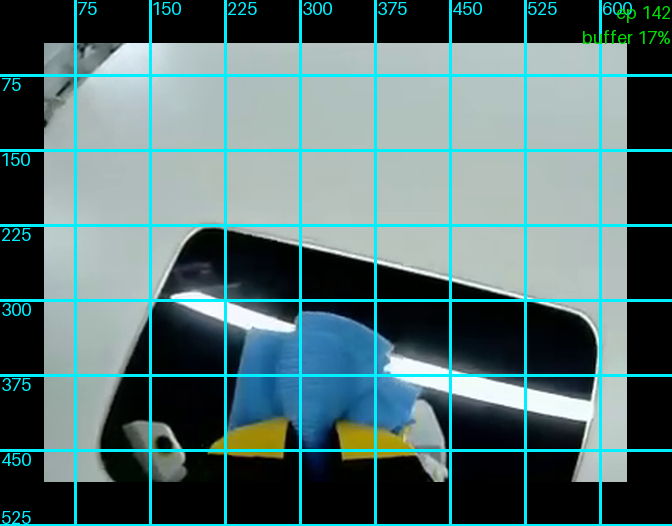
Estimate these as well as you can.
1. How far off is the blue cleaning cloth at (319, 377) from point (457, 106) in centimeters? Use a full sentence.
The actual distance between point (457, 106) and the blue cleaning cloth at (319, 377) is close to 19.6 centimeters.
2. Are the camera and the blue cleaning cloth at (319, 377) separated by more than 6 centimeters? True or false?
True
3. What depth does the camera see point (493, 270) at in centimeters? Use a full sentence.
The range from the camera to point (493, 270) is 14.8 centimeters.
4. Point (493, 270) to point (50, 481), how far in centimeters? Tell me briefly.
Straight-line distance, point (493, 270) to point (50, 481): 30.3 centimeters.
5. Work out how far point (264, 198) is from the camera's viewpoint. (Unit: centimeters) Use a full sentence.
From where the picture was taken, point (264, 198) is about 19.2 centimeters away.
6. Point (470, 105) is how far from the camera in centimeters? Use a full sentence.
From where the picture was taken, point (470, 105) is about 20.1 centimeters away.
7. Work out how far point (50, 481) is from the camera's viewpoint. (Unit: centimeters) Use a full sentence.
By my estimate, point (50, 481) is 12.4 centimeters from the camera.
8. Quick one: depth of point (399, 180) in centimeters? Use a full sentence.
Looking through the camera, point (399, 180) is about 18.1 centimeters away.
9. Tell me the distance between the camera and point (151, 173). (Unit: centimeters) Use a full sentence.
Measured from the camera, point (151, 173) is 22.9 centimeters away.
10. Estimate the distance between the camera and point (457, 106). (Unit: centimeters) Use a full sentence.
In this image, the depth of point (457, 106) is roughly 20.2 centimeters.
